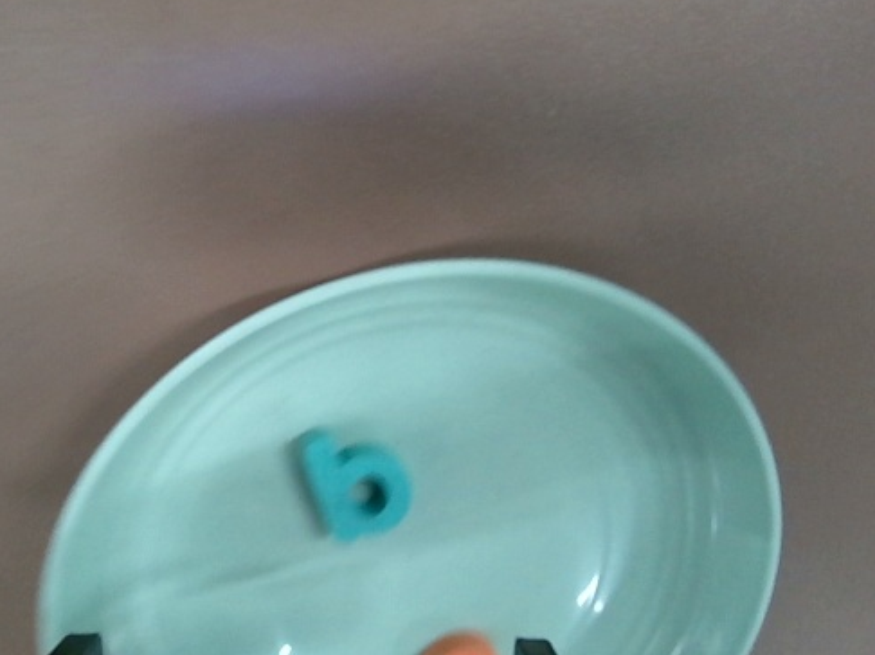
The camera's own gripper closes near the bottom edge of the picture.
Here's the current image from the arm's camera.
Prompt: Tool tip moves 0.5 in along its heading. Still short of the green plate seen at (683, 418) afterwards?
Response: Yes.

Prompt: How do I reposition the tool tip sideways and up or down so it's aimed at the green plate seen at (683, 418)?
Response: Right 3.8 in, up 2.1 in.

